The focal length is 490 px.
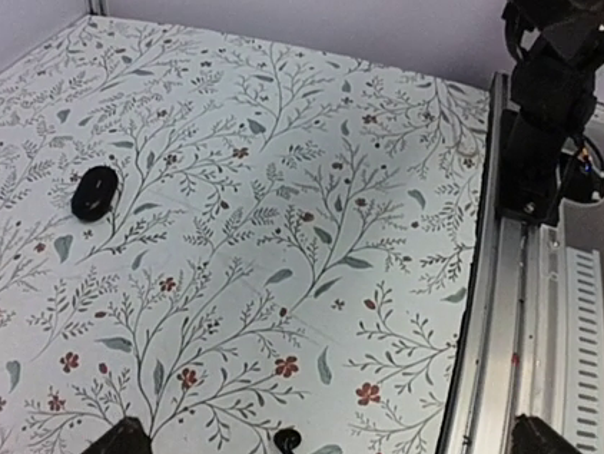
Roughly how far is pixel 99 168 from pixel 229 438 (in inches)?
11.58

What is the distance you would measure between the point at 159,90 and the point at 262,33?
0.803 ft

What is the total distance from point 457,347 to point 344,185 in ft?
0.66

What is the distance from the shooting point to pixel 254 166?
19.71 inches

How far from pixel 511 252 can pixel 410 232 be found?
10.0 centimetres

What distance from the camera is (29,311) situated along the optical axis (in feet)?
1.21

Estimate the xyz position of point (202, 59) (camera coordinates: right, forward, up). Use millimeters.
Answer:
(-143, 654, 235)

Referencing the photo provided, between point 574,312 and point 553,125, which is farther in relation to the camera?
point 553,125

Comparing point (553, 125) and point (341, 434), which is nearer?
point (341, 434)

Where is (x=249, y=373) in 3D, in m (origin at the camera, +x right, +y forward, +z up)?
(-0.039, 0.347, -0.107)

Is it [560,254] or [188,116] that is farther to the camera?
[188,116]

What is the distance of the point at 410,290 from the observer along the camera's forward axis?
0.40 metres

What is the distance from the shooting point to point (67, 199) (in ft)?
1.50

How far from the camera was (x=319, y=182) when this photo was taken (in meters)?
0.49

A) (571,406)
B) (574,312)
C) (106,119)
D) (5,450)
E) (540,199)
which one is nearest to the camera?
(5,450)

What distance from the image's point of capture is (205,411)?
324mm

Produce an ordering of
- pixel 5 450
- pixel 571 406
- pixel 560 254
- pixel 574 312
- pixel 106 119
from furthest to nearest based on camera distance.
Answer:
pixel 106 119 > pixel 560 254 > pixel 574 312 > pixel 571 406 > pixel 5 450

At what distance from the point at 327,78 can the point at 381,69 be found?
0.280 ft

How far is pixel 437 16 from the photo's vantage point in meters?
0.64

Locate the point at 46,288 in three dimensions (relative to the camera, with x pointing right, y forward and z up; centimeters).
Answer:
(-22.3, 38.6, -5.6)

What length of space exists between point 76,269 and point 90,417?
0.14 meters

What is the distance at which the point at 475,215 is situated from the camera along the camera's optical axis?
466 mm

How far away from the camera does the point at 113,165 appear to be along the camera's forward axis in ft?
1.63
